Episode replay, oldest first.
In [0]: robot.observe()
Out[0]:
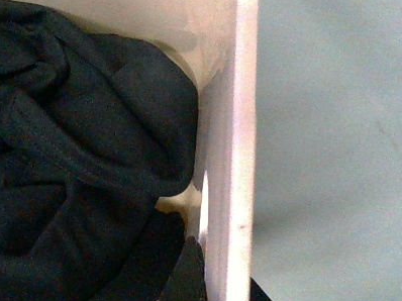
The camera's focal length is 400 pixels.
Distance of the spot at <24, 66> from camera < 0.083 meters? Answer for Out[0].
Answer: no
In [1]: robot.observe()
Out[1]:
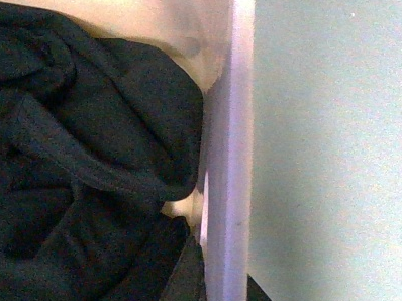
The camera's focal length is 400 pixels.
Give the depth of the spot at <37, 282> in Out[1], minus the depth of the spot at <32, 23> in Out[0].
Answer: -0.041 meters
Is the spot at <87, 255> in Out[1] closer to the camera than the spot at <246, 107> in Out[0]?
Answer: no
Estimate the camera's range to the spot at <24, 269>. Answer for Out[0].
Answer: 0.162 meters
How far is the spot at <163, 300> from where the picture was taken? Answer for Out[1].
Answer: 0.075 meters
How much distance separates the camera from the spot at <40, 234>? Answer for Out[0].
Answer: 0.181 meters
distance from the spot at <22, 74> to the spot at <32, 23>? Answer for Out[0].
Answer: 0.029 meters
